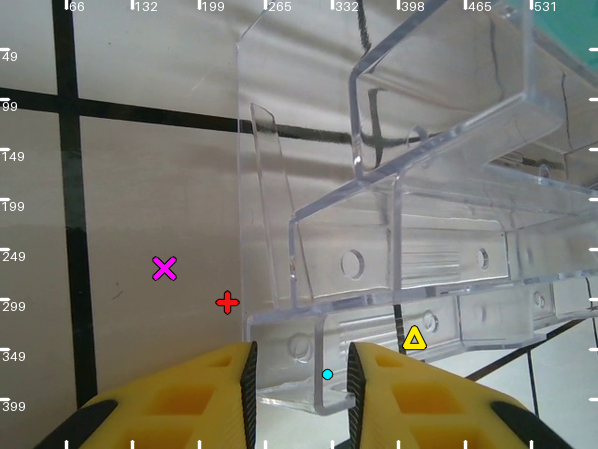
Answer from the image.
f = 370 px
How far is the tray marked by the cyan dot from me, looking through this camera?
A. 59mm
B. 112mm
B
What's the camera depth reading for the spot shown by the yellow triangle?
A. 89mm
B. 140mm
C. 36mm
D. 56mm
B
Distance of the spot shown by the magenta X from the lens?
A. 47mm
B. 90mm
B
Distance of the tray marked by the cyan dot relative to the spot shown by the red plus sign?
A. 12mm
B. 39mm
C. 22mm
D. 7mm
B
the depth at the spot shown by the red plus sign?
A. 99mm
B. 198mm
A
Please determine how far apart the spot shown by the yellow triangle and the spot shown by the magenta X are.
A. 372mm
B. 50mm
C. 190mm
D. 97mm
D
